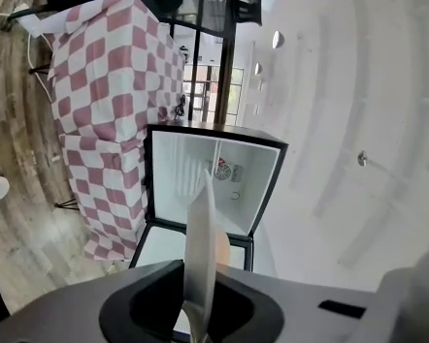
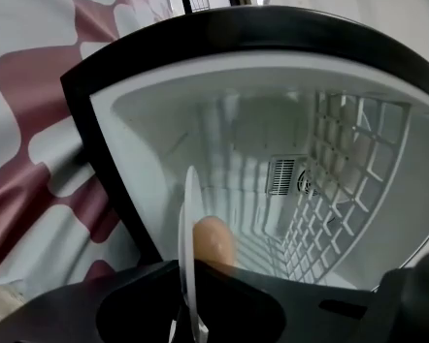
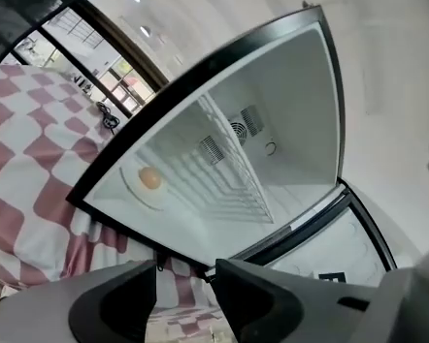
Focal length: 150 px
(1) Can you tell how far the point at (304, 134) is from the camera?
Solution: roughly 13.5 in
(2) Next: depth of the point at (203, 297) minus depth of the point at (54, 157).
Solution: roughly 5.0 in
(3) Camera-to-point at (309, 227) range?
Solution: roughly 12.5 in
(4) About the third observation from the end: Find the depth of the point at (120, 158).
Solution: roughly 15.2 in
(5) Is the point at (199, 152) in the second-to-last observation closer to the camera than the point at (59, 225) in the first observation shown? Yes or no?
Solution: yes
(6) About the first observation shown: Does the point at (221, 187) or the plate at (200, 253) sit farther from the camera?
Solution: the point at (221, 187)
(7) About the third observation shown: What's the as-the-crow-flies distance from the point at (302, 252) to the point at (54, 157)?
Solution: roughly 21.9 in
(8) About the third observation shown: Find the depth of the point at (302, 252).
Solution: roughly 11.6 in
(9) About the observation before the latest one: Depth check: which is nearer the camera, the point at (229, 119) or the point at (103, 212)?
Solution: the point at (103, 212)
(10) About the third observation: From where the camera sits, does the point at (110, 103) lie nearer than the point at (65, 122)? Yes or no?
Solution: no
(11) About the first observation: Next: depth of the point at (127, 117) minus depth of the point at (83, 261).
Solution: roughly -18.5 in
